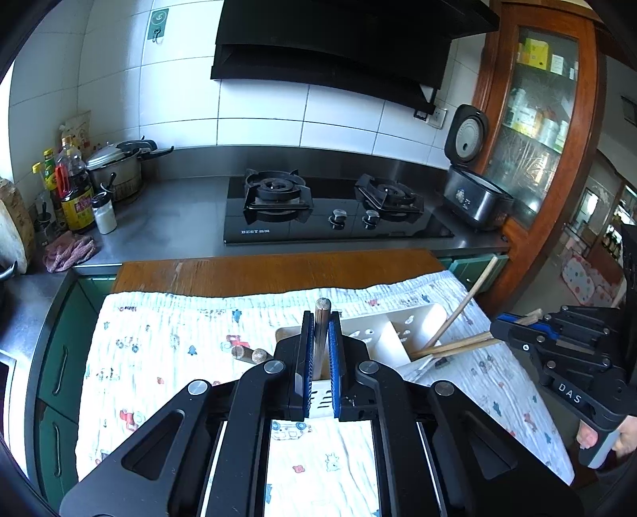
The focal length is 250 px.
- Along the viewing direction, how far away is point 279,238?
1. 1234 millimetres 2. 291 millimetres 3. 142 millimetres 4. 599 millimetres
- 4
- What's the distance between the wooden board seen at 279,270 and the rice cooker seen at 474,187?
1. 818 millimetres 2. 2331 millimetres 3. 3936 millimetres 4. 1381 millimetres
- 1
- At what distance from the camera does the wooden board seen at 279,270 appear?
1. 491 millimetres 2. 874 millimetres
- 1
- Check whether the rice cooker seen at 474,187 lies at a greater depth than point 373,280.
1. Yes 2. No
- 1
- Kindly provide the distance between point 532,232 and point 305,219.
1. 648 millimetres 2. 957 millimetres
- 2
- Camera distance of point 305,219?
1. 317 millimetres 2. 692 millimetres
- 2
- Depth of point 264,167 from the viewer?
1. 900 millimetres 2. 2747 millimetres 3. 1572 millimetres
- 1
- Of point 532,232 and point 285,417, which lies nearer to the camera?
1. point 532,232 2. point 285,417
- 2
